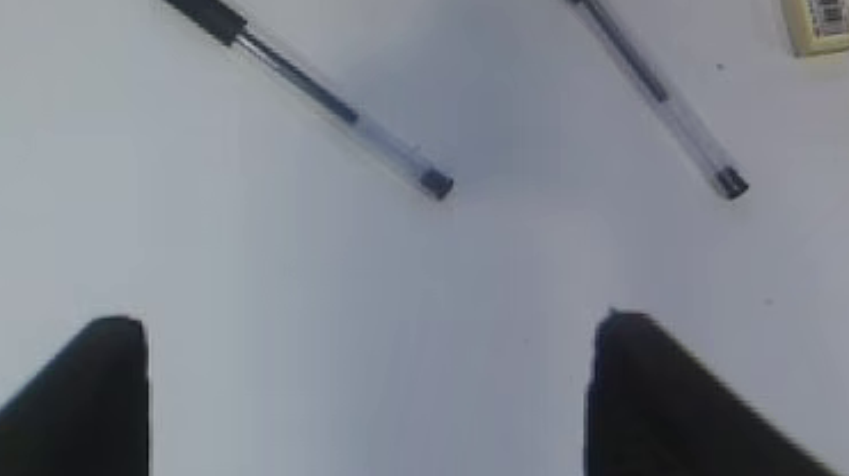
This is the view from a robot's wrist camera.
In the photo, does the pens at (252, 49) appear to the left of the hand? Yes.
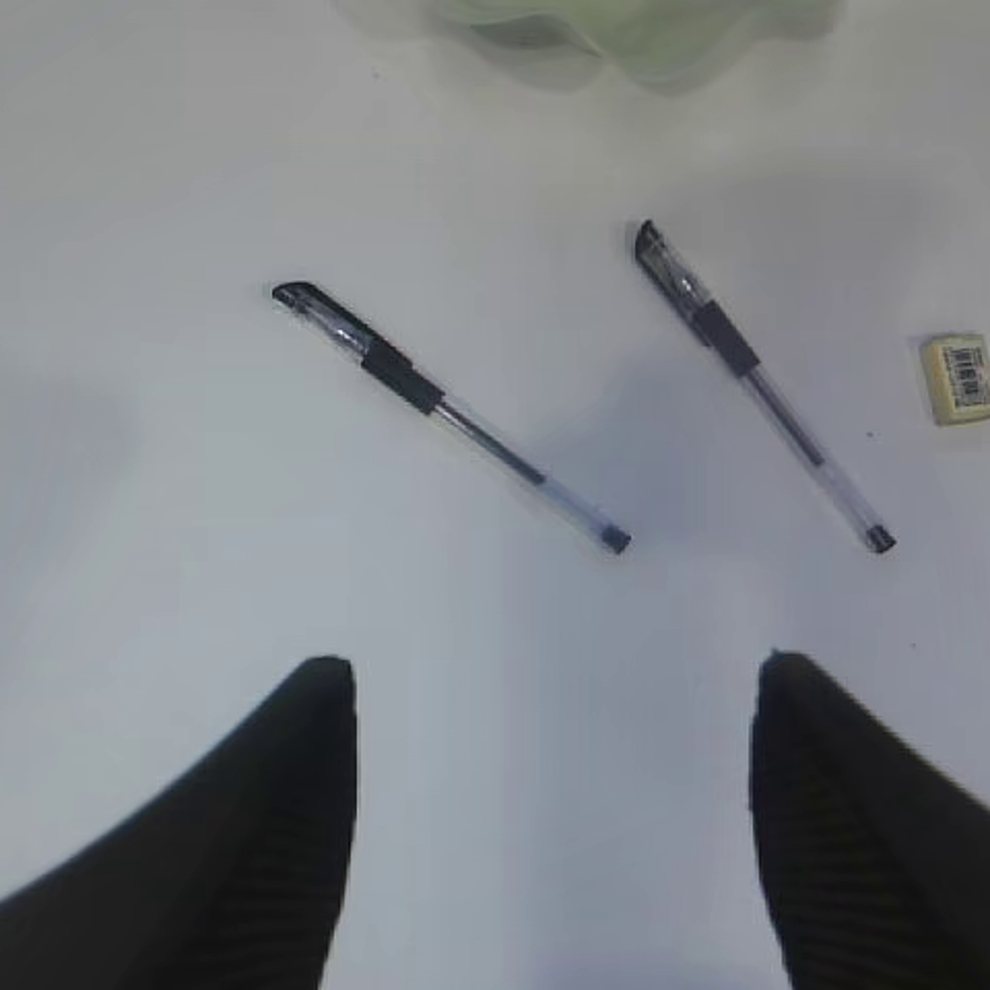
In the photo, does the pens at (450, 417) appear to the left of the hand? Yes.
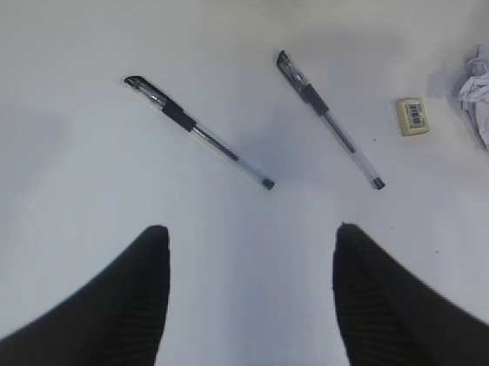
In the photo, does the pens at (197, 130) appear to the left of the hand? Yes.
